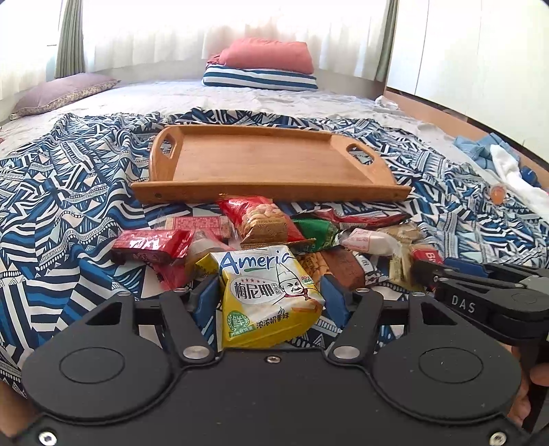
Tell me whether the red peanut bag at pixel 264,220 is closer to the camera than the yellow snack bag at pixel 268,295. no
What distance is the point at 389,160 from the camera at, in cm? 46.9 cm
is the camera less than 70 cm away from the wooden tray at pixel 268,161 yes
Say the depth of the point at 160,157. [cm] 30.8 cm
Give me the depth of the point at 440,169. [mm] 527 mm
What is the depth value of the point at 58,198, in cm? 23.6 cm
